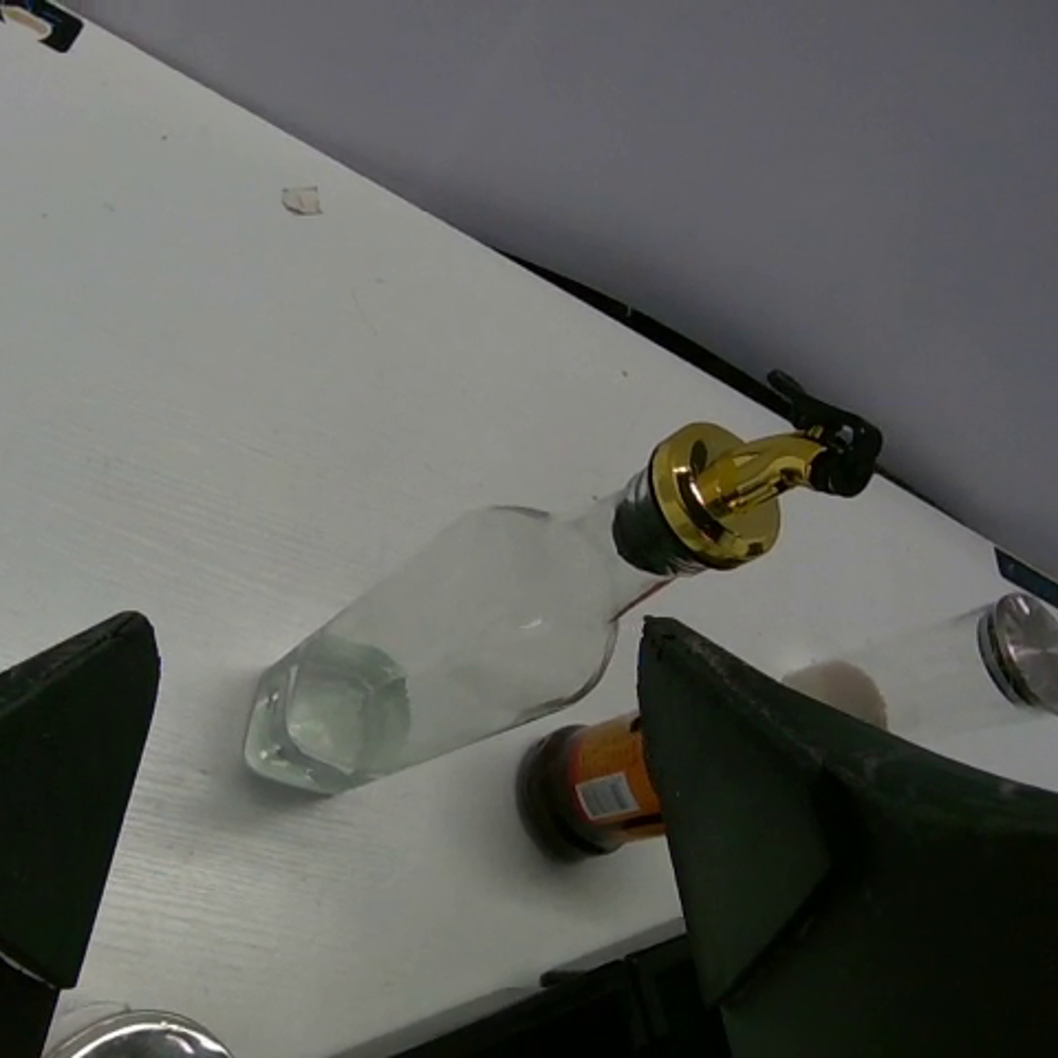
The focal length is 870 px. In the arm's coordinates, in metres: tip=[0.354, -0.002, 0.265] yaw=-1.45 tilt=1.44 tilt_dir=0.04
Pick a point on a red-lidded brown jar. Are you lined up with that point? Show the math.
Red-lidded brown jar: at (589, 803)
Spot straight below the gripper: (87, 857)
Gap right in the picture ~ 0.211 m
Gap up in the picture ~ 0.035 m
Picture right, in the arm's axes = (cos(yaw), sin(yaw)) = (cos(-1.45), sin(-1.45)) = (0.121, -0.993)
Picture up, in the arm's axes = (-sin(yaw), cos(yaw)) = (0.993, 0.121)
Move = gap right * picture right + gap up * picture up = 0.211 * (0.121, -0.993) + 0.035 * (0.993, 0.121) = (0.060, -0.205) m
Target = tip + move = (0.354, -0.002) + (0.060, -0.205) = (0.414, -0.207) m
Distance to move = sqrt(0.060**2 + (-0.205)**2) = 0.214 m
Lined up (within 0.02 m)? 0.214 >= 0.02, so no
